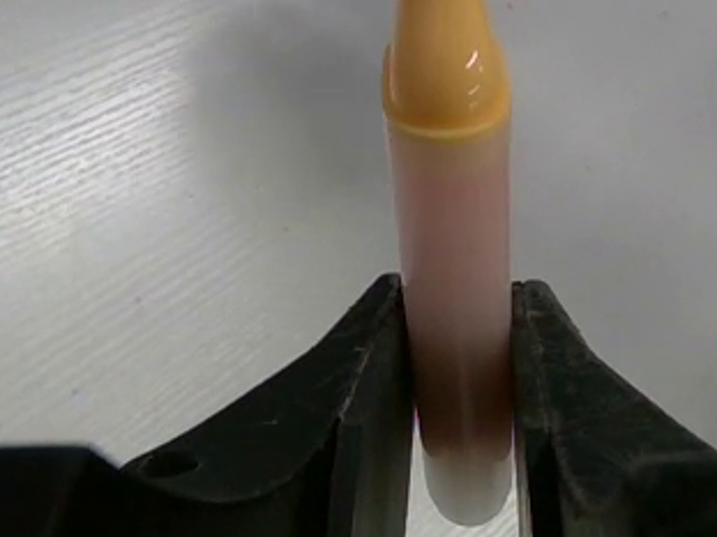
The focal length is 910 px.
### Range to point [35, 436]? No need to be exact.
0.32 metres

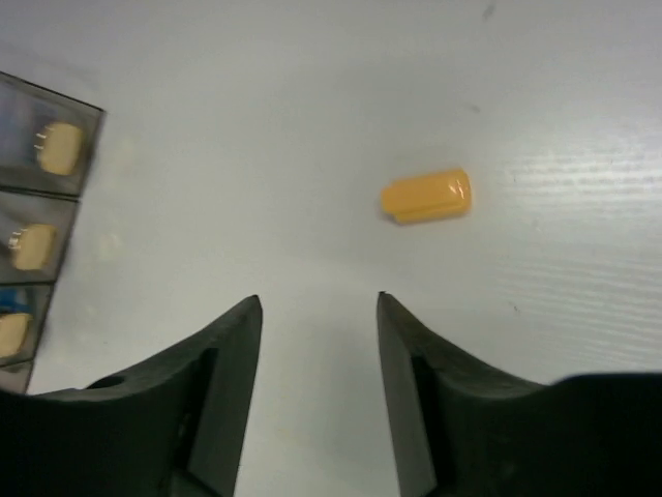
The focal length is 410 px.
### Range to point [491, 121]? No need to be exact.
0.21 metres

